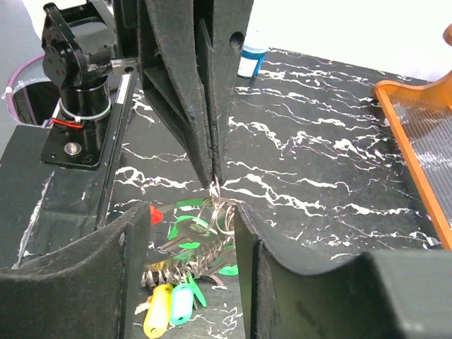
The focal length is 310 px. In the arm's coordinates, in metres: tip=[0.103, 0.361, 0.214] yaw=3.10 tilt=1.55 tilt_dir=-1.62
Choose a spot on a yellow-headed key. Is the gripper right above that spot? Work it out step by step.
Yellow-headed key: pixel (159, 311)
Spot straight below the gripper: (155, 312)
Gap right in the picture ≈ 0.003 m
Gap up in the picture ≈ 0.002 m
Picture right, in the arm's axes = (cos(yaw), sin(yaw)) = (cos(3.10), sin(3.10)) = (-0.999, 0.042)
Picture up, in the arm's axes = (-sin(yaw), cos(yaw)) = (-0.042, -0.999)
Move = gap right · picture right + gap up · picture up = 0.003 · (-0.999, 0.042) + 0.002 · (-0.042, -0.999) = (-0.003, -0.002) m
Goal = tip + move = (0.103, 0.361) + (-0.003, -0.002) = (0.100, 0.359) m
Distance to move = √((-0.003)² + (-0.002)²) = 0.004 m
Lined up (within 0.02 m)? 0.004 < 0.02, so yes
